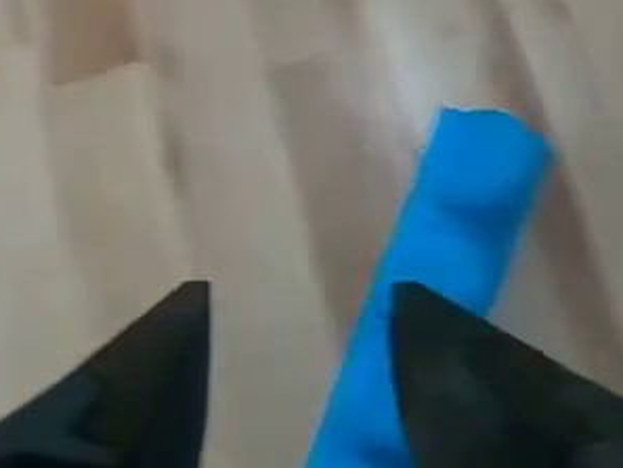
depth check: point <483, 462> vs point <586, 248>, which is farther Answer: Point <586, 248>.
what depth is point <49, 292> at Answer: 9.6in.
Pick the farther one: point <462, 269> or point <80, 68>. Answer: Point <80, 68>.
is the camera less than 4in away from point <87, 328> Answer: Nope.
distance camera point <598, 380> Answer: 8.8in.
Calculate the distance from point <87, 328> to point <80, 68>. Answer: 3.9in.
